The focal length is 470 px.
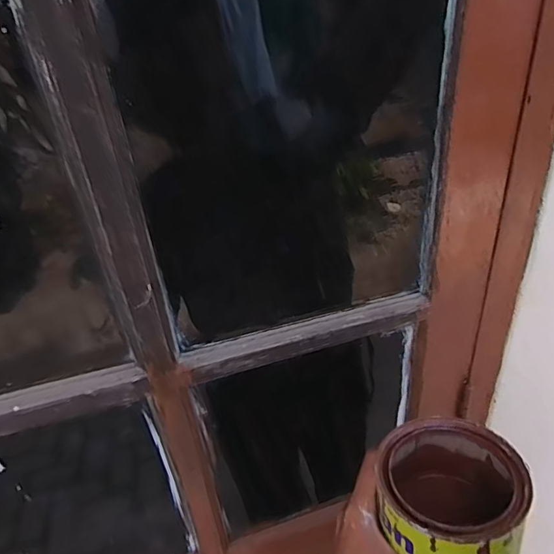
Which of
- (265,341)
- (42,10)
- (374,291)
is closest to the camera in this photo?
(42,10)

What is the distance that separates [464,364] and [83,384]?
37.3 cm

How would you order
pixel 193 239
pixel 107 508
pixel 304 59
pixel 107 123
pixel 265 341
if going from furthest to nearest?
1. pixel 107 508
2. pixel 193 239
3. pixel 304 59
4. pixel 265 341
5. pixel 107 123

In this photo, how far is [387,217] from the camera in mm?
562

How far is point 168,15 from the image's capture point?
60.0cm

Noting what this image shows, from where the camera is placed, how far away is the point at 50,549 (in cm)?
161.4

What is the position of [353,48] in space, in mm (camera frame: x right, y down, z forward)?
(80, -236, 483)

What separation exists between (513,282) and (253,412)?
51.5 centimetres

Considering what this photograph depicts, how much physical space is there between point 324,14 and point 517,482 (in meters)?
0.452

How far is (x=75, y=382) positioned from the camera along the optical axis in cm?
37.7

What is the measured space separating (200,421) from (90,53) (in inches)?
12.09

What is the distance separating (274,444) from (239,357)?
513 mm

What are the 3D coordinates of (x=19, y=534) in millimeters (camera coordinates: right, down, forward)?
(-835, 839, 1558)

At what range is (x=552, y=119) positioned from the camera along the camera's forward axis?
366mm

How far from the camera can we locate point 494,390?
0.532 metres

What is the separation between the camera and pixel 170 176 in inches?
28.43

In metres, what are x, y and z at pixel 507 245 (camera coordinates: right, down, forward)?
(0.213, -0.029, 0.419)

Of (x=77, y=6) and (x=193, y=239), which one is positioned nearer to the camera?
(x=77, y=6)

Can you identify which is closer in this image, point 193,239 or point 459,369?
point 459,369

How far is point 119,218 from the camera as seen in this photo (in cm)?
30.8

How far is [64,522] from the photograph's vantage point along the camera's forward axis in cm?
168.6

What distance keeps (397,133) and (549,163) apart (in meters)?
0.171

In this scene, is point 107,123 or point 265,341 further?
point 265,341
